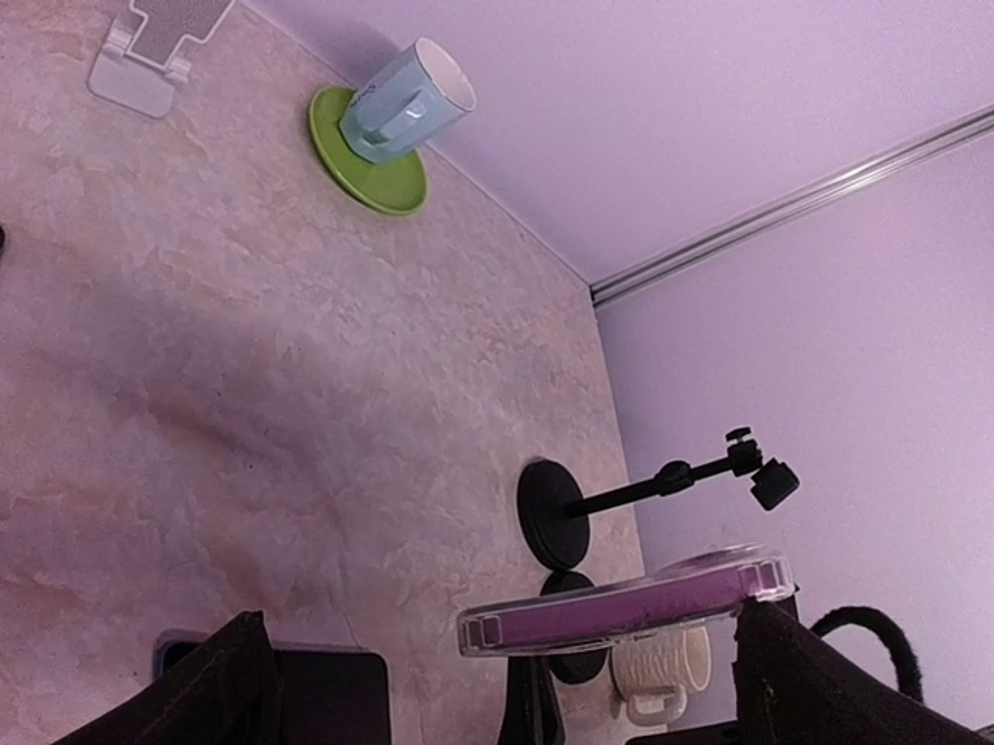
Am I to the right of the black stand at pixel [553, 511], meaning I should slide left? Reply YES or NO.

NO

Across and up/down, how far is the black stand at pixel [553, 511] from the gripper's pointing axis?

Go 0.053 m to the right and 0.256 m down.

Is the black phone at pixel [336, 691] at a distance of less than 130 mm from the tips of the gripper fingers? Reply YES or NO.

NO

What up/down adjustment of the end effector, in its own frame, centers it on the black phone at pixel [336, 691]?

The up/down offset of the black phone at pixel [336, 691] from the tool axis, in the gripper's frame, is 0.190 m down.

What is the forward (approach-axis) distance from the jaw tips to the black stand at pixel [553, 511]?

The black stand at pixel [553, 511]: 0.340 m.

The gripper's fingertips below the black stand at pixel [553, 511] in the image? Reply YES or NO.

YES.

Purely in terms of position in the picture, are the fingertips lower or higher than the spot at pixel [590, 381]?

The fingertips are lower in the picture.

